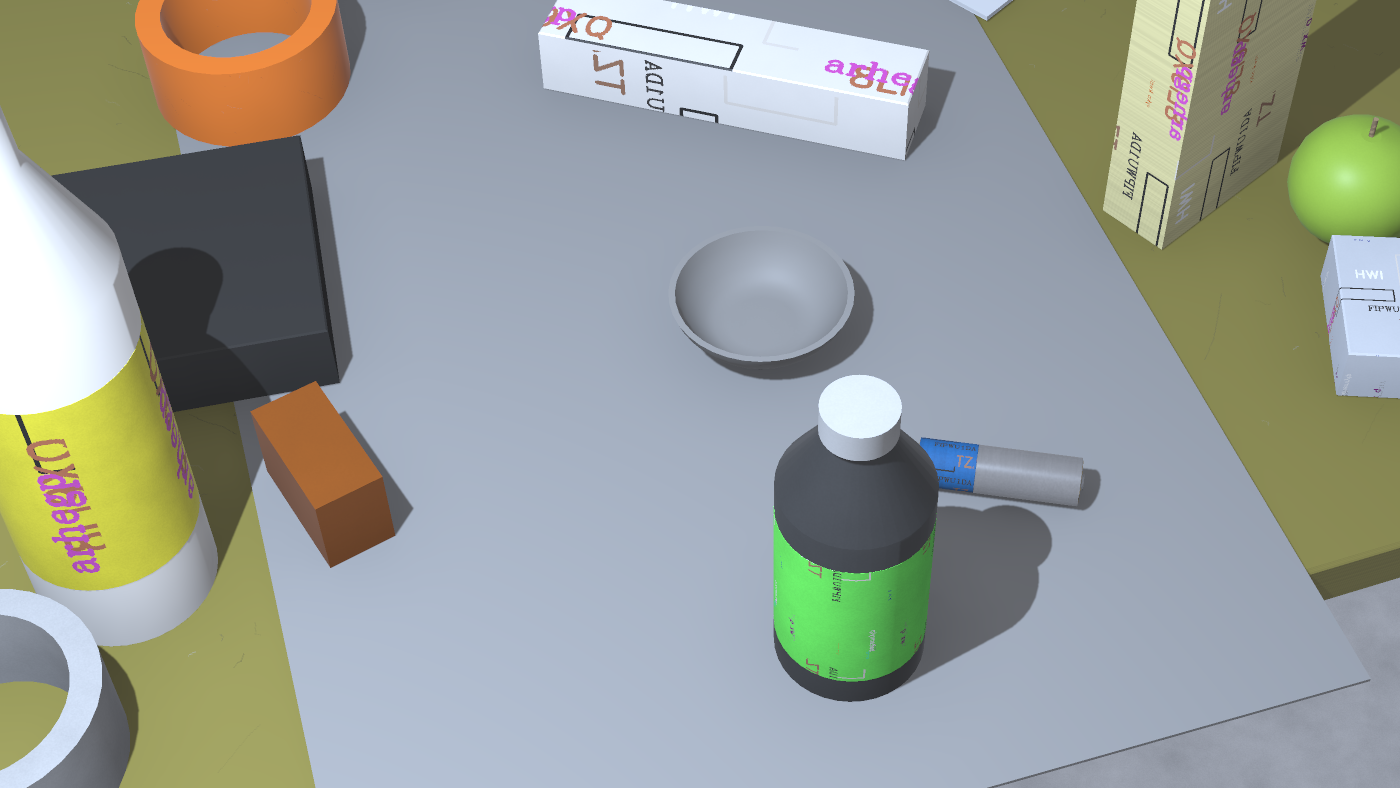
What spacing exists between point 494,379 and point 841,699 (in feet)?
0.757

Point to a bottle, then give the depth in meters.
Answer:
[853,546], 0.799 meters

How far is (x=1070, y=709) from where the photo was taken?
0.873 metres

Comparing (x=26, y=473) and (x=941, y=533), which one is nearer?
(x=26, y=473)

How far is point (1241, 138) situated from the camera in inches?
40.48

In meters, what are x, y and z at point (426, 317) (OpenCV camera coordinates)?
(-0.128, -0.036, 1.020)

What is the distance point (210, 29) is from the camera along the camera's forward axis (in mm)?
1144

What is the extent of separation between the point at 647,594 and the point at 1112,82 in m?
0.394

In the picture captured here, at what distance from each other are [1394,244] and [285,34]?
0.573m

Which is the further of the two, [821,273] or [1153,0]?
[821,273]

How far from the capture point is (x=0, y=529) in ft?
3.109

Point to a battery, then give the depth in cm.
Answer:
(1006, 471), 92.8 cm

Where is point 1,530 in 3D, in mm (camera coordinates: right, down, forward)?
(-304, 59, 947)

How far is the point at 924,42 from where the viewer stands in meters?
1.138

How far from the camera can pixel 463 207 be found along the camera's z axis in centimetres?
106.7

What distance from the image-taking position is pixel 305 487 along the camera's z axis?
0.904 metres

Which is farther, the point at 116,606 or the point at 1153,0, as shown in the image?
the point at 1153,0

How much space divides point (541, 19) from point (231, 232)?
0.236 metres

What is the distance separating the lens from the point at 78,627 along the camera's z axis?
855 millimetres
